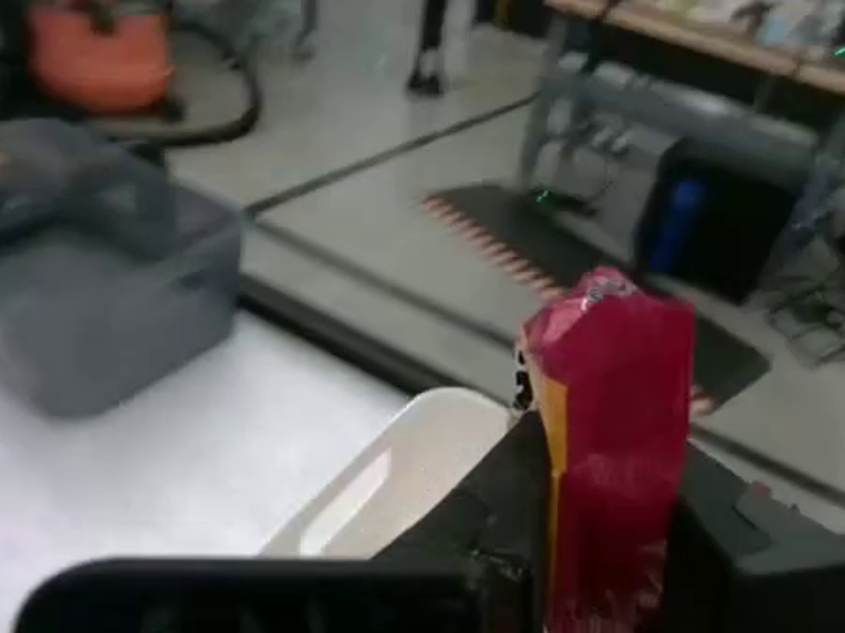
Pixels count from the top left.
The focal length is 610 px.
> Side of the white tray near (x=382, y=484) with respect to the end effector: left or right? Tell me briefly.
Left, no doubt.
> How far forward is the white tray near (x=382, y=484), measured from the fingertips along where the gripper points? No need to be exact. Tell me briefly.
13 cm in the pointing direction.
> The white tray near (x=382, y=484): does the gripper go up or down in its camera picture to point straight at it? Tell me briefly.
Camera frame says down.
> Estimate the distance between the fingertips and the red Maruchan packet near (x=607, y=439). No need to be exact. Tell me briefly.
4 cm from the fingertips.
